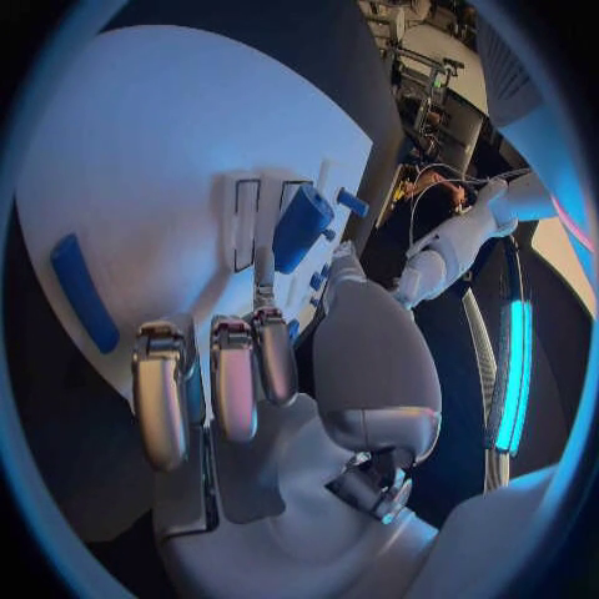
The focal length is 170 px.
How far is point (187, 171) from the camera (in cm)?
6.9
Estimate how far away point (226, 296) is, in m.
0.140
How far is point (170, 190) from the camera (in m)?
0.066
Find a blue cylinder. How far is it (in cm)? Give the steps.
Position in the image: (308, 215)
Opposite edges: (281, 220), (316, 240)
Apparent size = √((316 - 281)² + (240 - 220)²) = 40 px
True size ≈ 2.9 cm
Depth = focal length · true size / apparent size = 170 · 2.9 / 40 = 12.3 cm
